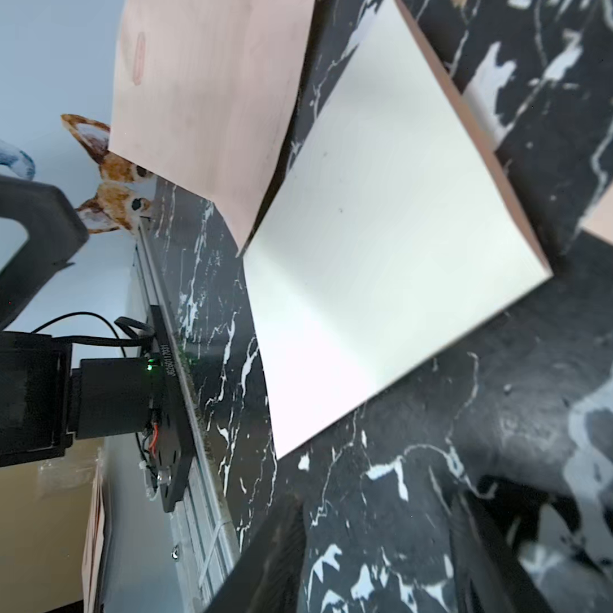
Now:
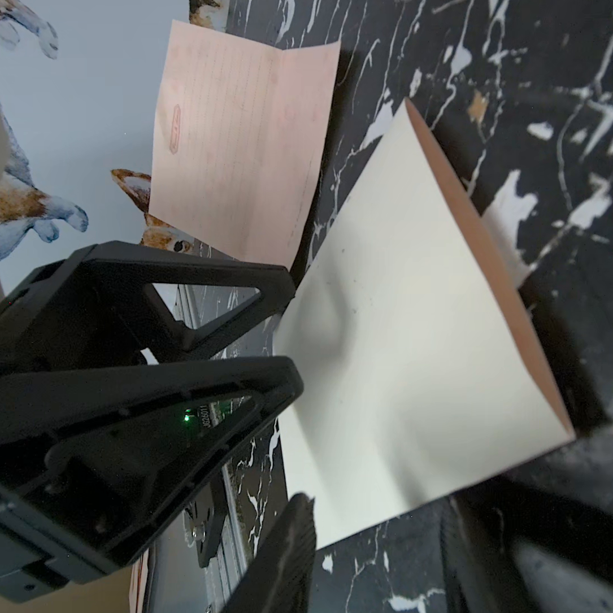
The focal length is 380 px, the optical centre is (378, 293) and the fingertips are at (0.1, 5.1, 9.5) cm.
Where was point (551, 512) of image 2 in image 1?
[521, 340]
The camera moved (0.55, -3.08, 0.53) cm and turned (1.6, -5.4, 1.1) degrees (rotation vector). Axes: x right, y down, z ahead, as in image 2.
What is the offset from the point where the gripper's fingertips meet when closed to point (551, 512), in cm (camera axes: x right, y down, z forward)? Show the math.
Match in image 1: (521, 340)
Lens distortion: small
Corrected for the turn = (521, 340) rotated by (-1.6, 5.4, -1.1) degrees = (565, 350)
Parallax in y = 350 - 512 = -162 px
Pixels from centre = 350 - 293 = 57 px
Depth = (focal length * move down - pixels from centre * move ahead) / parallax = (380 * (-3.08) - 57 * 0.53) / (-162) = (-1170.4 - 30.21) / (-162) = -1200.61 / (-162) = 7.4 cm
Right of the camera ~ 3.4 cm
Down from the camera ~ 4.0 cm
From the fingertips = (right, down, depth) - fingertips = (3.4, 4.0, 7.4) - (0.1, 5.1, 9.5) = (3.3, -1.1, -2.1) cm
Between the fingers? no
